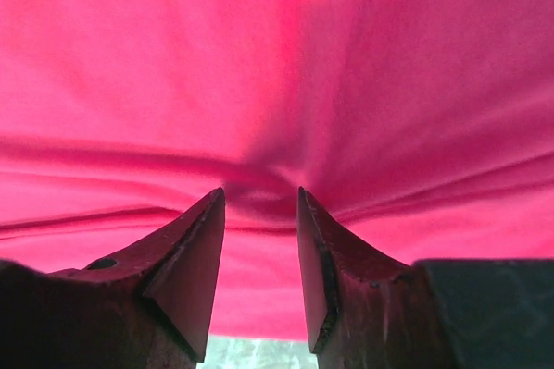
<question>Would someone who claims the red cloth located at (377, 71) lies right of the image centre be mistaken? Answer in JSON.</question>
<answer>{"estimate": "no"}</answer>
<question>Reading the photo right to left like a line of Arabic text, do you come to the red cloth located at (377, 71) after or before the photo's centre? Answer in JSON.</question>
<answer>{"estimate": "before"}</answer>
